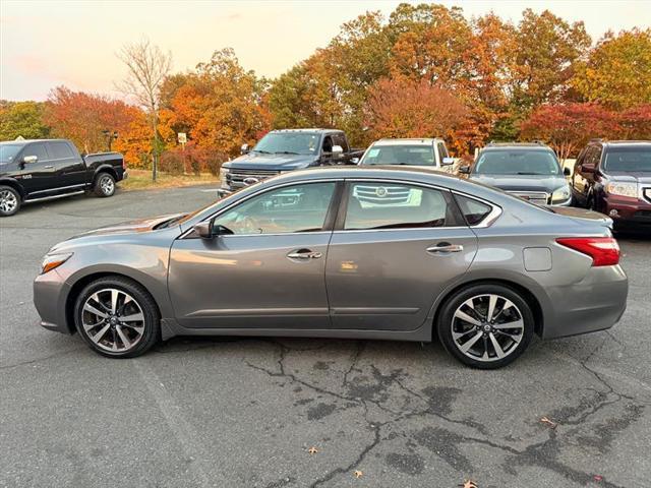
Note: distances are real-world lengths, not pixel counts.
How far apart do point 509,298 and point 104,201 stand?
1357 centimetres

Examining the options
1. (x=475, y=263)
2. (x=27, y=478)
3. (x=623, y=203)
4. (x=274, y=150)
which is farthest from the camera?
(x=274, y=150)

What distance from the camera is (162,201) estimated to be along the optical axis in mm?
14344

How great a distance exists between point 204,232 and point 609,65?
30510mm

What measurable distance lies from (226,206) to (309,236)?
2.37 feet

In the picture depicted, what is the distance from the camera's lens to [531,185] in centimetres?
799

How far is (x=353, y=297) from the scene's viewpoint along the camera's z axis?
3688mm

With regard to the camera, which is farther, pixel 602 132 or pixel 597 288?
pixel 602 132

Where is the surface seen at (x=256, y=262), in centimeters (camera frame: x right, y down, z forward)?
(-52, 14, 372)

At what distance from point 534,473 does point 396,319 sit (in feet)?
4.63

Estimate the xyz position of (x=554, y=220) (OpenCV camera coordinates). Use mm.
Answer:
(1736, -181, 3684)

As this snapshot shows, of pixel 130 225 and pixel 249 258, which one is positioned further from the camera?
pixel 130 225

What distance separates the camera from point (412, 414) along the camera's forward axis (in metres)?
3.16

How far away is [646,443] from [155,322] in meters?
3.45

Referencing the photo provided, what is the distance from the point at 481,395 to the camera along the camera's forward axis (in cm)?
336

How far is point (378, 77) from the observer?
36312mm

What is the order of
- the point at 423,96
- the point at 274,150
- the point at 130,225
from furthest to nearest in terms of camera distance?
the point at 423,96
the point at 274,150
the point at 130,225

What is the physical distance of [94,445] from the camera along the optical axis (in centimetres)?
287

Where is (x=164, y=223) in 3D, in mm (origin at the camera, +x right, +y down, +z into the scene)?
(-1460, -189, 4406)

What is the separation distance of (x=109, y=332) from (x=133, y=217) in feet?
27.9

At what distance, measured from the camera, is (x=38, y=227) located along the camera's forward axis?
34.9ft

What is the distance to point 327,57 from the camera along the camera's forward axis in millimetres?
39688

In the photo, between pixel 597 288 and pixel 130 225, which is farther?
pixel 130 225
